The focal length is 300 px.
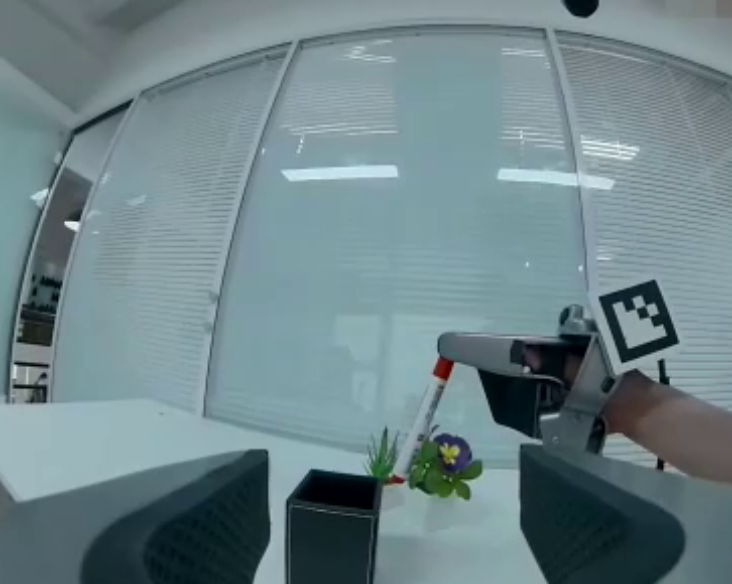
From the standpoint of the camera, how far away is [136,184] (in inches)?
49.32

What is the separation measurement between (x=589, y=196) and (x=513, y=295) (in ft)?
1.30

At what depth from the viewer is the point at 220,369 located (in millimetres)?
897

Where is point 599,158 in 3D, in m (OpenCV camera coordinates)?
(0.720, -0.434, 0.748)

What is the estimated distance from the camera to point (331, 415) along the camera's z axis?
0.78 metres

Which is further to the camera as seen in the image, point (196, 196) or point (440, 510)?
point (196, 196)

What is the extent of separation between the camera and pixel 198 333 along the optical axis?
94.2cm

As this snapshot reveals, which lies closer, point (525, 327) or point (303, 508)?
point (303, 508)

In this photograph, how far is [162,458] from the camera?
51.3cm

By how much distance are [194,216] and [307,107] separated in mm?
587

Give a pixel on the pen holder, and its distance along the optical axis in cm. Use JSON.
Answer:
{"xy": [335, 536], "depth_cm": 23.8}

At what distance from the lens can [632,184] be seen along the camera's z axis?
0.70 meters

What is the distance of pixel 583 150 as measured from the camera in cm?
76.5

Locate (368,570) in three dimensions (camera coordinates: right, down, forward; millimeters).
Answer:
(-6, 265, 227)

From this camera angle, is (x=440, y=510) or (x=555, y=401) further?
(x=440, y=510)

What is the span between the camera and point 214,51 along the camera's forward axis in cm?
135.1

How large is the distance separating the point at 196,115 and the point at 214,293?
950mm

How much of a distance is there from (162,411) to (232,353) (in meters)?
0.29
